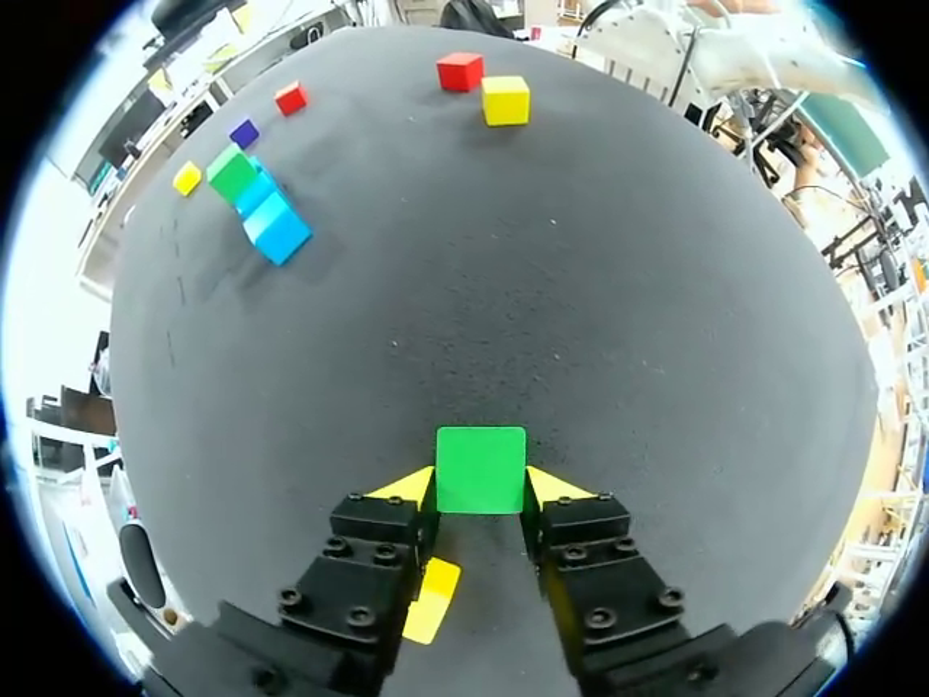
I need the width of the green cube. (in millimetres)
29
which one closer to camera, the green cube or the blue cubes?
green cube
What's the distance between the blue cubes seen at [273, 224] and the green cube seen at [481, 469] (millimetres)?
167
